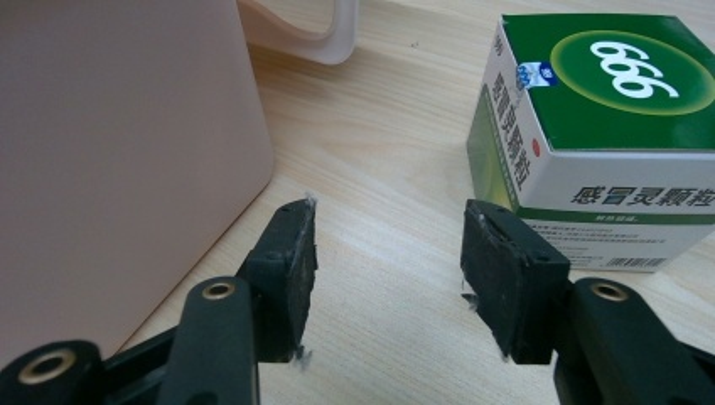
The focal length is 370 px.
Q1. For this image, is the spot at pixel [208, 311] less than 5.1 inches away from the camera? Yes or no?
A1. yes

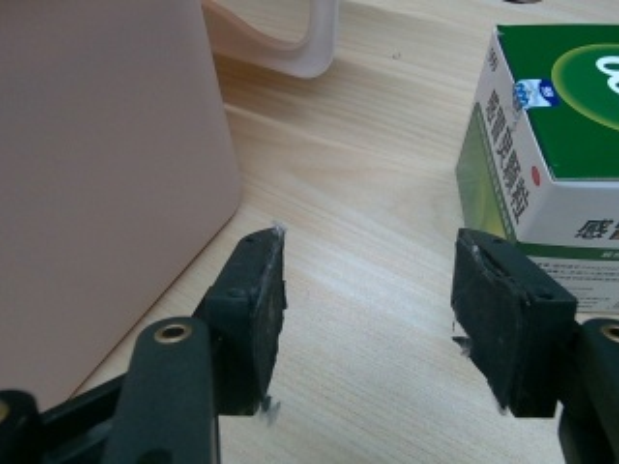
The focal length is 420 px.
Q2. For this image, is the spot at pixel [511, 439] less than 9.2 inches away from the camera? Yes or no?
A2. yes

